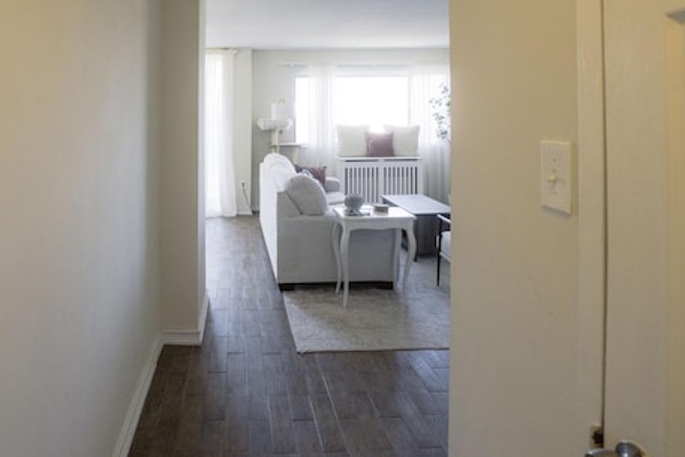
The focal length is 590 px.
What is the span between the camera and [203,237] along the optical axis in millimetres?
3932

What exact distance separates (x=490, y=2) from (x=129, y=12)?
185 centimetres

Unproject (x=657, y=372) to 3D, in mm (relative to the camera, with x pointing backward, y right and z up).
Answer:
(-684, 362, -165)

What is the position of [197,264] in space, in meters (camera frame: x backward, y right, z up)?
(-3.60, -0.88, -0.22)

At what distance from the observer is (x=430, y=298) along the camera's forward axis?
457 centimetres

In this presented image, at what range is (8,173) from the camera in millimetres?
1187

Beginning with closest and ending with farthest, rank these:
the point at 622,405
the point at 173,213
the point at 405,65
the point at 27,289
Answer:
the point at 622,405, the point at 27,289, the point at 173,213, the point at 405,65

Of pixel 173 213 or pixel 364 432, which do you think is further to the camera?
pixel 173 213

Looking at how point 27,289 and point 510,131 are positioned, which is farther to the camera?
point 27,289

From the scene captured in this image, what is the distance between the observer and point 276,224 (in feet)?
15.5

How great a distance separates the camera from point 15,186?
123 cm

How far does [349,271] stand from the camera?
15.5 ft

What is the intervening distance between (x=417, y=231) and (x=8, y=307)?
4.95 metres

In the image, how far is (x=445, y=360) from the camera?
3.41 m

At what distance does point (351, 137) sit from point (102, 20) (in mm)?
6422

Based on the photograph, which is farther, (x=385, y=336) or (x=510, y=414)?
(x=385, y=336)

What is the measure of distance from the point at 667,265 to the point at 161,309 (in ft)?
10.7

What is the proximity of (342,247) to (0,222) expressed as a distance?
11.0 ft

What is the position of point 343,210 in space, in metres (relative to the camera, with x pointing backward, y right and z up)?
(-4.69, 0.01, 0.15)

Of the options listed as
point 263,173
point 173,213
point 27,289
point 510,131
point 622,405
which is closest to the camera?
point 622,405

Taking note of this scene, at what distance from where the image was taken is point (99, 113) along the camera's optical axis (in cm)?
197

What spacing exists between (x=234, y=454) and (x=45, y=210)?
139 cm

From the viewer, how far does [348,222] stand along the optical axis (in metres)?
4.38
